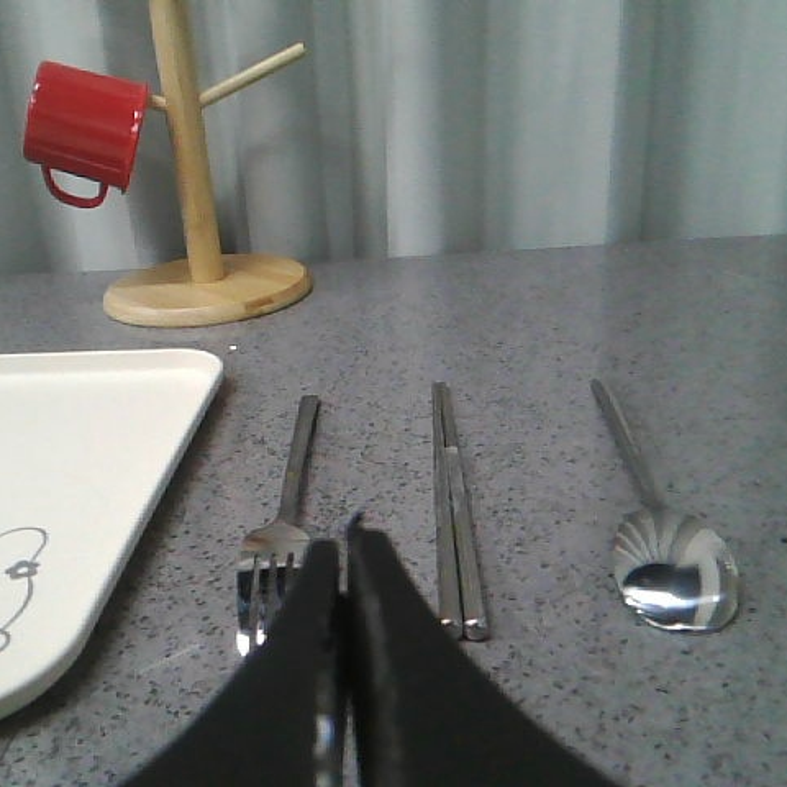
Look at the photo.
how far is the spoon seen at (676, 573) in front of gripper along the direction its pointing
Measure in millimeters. 117
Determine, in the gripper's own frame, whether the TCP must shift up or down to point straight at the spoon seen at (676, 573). down
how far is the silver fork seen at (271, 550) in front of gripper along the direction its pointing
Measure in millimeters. 133
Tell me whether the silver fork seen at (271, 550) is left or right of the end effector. left
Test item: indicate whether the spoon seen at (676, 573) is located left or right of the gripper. right
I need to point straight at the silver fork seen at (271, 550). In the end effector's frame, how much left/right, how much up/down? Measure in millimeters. 25 left, 78 down
